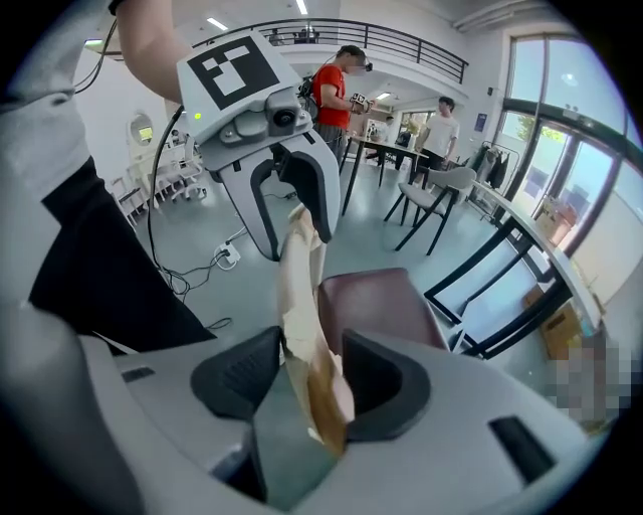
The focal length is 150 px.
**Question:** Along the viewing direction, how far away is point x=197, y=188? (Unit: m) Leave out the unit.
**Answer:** 2.05

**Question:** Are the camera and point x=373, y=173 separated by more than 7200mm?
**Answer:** No

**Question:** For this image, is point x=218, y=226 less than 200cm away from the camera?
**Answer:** Yes

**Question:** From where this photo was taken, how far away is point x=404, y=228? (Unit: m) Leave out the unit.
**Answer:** 1.51

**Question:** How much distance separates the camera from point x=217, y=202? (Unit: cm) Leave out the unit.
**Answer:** 174

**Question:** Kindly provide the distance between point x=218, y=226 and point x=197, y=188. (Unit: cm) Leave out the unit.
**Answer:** 146

